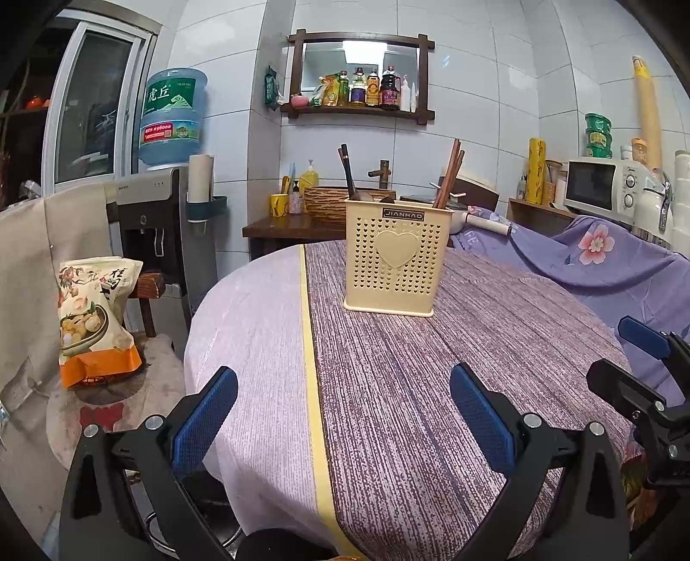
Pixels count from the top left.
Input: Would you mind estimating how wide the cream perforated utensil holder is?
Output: 5.1 inches.
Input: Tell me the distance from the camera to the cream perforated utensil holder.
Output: 13.2 inches.
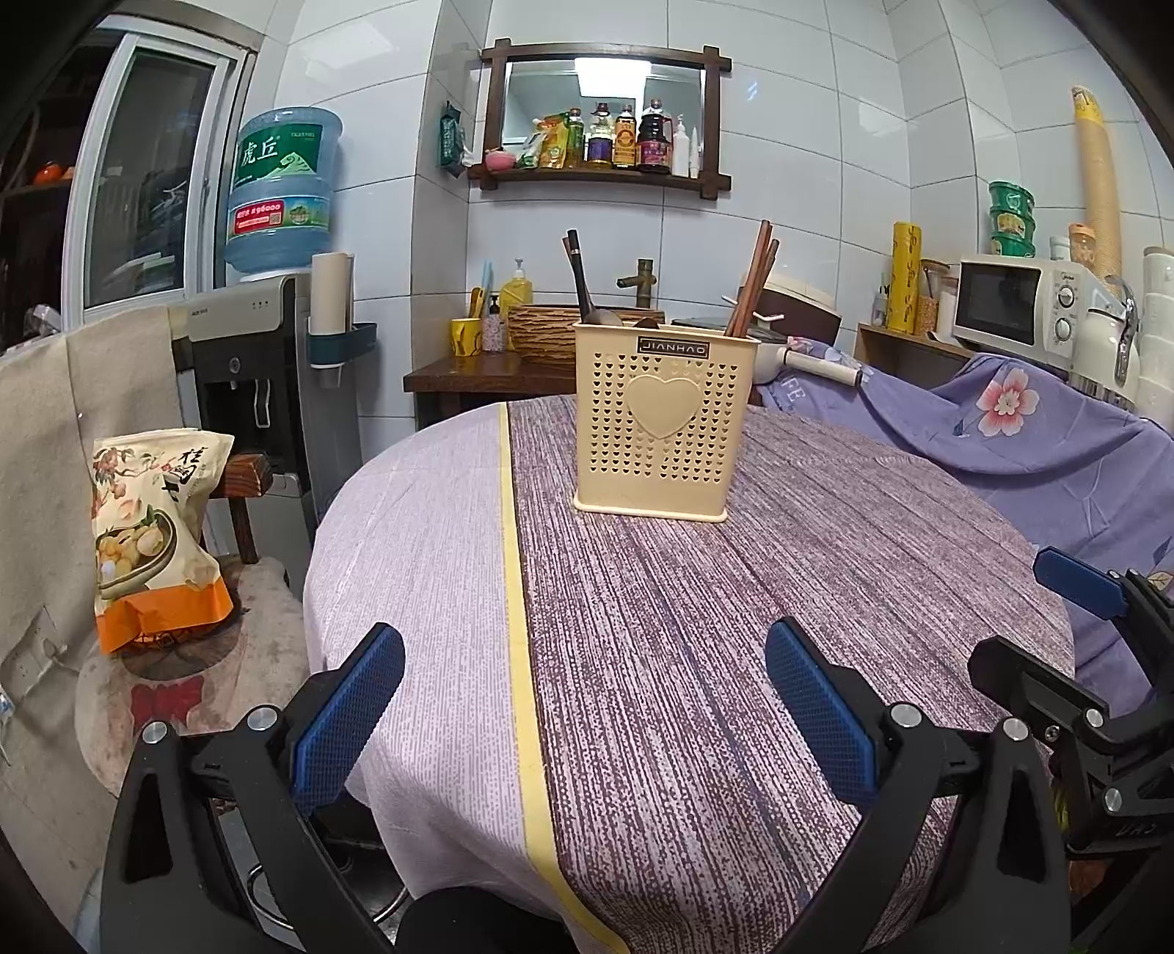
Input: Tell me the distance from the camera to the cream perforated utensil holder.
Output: 13.1 inches.
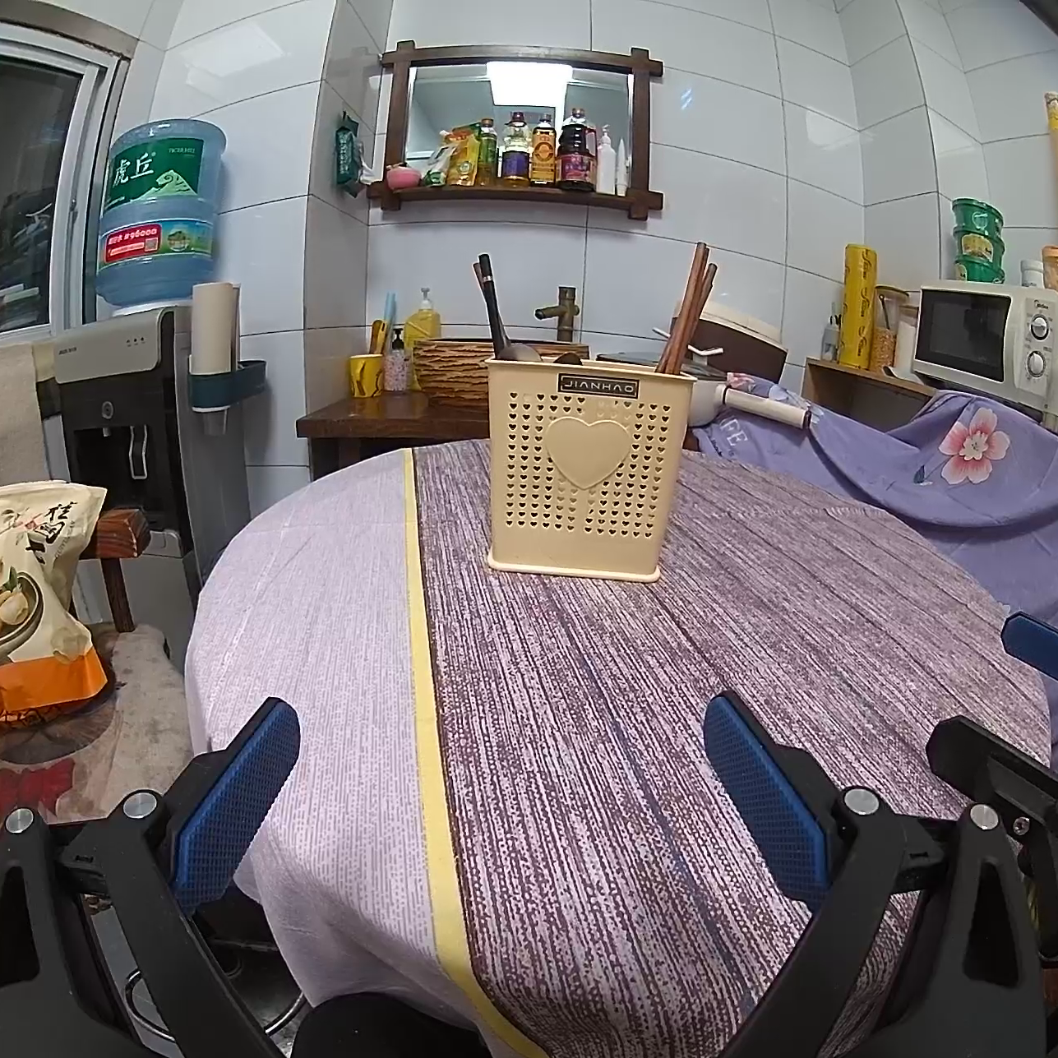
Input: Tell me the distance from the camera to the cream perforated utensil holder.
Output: 13.1 inches.
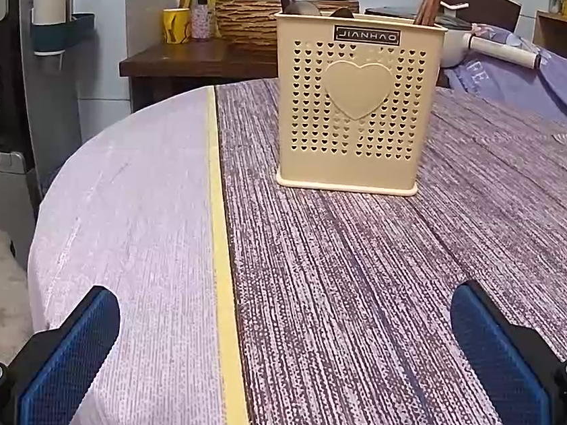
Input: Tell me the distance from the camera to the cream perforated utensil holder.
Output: 13.1 inches.
